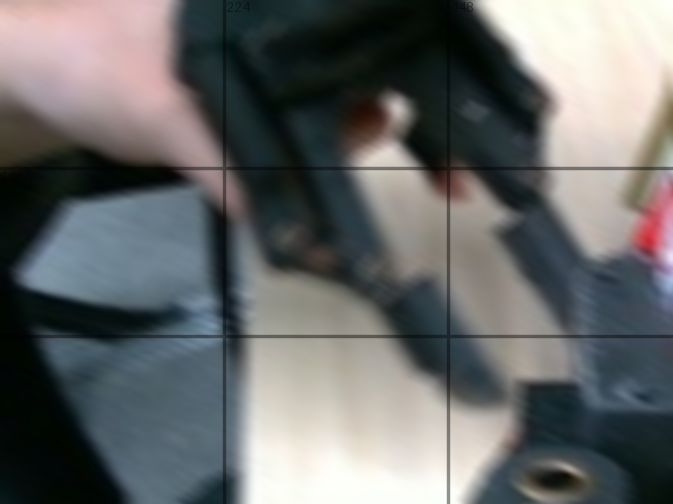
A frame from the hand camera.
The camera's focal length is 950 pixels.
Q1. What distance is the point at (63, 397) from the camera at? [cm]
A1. 52.4 cm

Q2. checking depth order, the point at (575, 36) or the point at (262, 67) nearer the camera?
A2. the point at (262, 67)

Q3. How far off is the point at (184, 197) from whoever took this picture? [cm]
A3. 162.0 cm

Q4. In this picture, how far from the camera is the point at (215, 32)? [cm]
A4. 24.2 cm

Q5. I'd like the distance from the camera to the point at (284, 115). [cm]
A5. 24.4 cm

